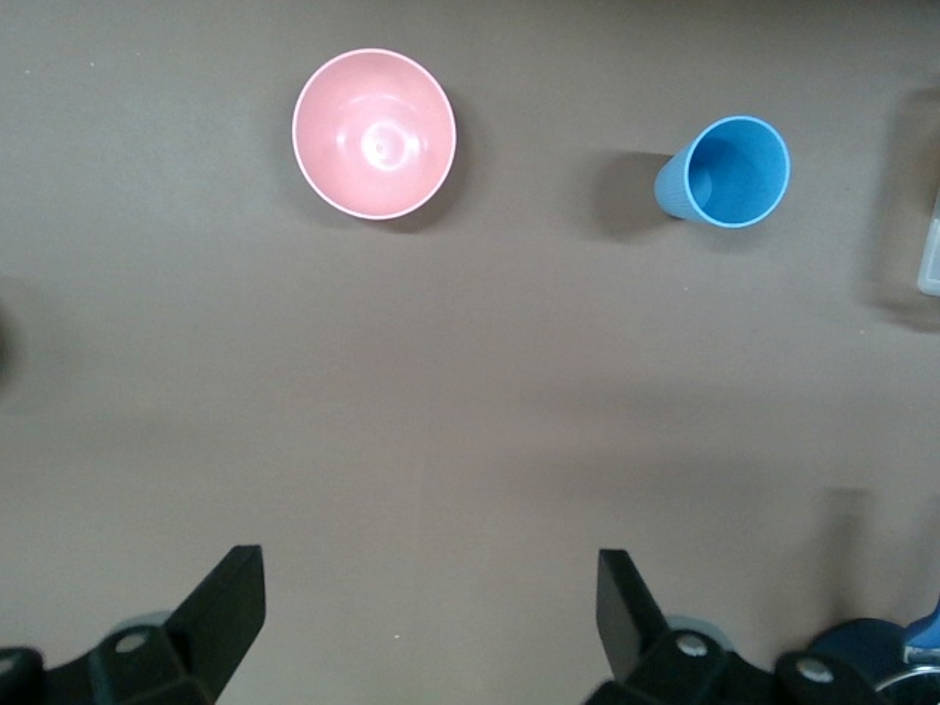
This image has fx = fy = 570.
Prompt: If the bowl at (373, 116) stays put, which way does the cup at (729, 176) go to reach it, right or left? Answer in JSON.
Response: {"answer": "left"}

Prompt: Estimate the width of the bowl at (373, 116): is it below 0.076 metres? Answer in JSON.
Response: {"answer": false}

